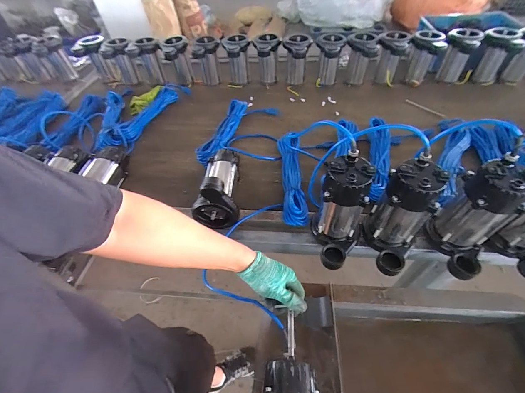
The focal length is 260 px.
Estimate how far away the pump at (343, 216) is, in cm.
56.7
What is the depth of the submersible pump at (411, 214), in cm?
54.7
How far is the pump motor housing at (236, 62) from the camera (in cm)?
118.8
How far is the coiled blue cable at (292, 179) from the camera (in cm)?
75.6
